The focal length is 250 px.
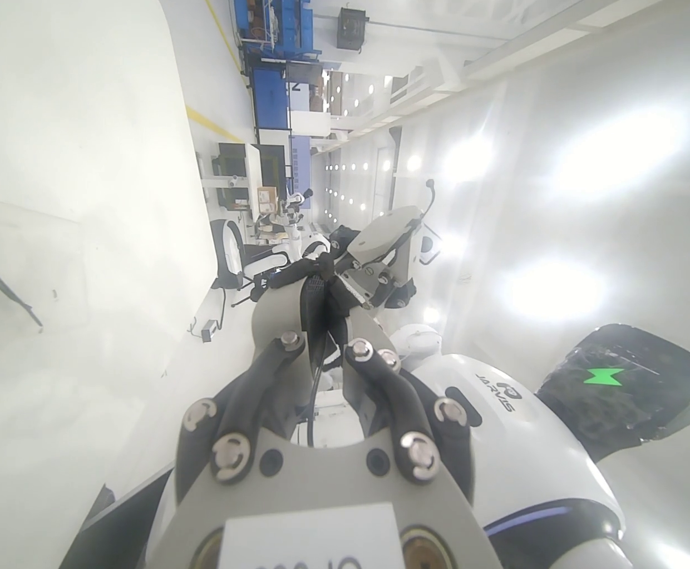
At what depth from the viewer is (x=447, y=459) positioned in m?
0.064

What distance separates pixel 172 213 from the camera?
18.57 inches

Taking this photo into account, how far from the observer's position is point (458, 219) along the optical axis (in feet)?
15.998

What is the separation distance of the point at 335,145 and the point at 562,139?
4.730 meters

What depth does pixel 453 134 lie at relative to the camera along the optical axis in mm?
4909

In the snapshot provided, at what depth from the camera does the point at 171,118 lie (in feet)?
1.603

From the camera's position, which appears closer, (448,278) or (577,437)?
(577,437)

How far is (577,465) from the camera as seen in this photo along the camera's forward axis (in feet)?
1.145

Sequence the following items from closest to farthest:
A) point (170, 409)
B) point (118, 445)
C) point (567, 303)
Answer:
point (118, 445) < point (170, 409) < point (567, 303)

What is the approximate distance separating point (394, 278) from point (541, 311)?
4576mm

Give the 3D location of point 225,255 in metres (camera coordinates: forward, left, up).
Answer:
(2.242, 1.120, 0.274)

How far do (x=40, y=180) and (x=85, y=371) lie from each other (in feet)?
0.627

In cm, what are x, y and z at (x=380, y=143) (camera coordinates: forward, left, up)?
(657.6, -90.1, 368.6)

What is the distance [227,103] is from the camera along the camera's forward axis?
3517 millimetres

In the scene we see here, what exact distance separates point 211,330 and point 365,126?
20.726ft

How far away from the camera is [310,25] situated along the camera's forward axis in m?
4.020

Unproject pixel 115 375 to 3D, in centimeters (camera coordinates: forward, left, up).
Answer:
(29.1, 28.5, -11.3)

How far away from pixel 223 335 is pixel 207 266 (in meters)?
2.586

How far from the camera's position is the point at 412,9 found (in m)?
3.936

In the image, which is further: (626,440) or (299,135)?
(299,135)

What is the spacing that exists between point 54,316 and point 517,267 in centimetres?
484.6

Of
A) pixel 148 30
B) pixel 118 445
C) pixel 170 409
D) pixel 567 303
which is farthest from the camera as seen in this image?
pixel 567 303

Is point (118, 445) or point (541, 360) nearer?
point (118, 445)
